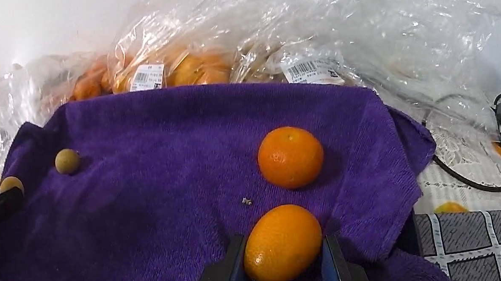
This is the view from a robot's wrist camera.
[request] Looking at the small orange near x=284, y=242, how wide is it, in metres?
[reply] Around 0.029 m.
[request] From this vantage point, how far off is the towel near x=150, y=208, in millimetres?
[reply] Around 155 mm.
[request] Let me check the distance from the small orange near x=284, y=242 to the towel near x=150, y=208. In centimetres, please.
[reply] Around 10.2 cm.
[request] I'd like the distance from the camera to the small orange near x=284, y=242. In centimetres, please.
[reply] Around 10.3 cm.
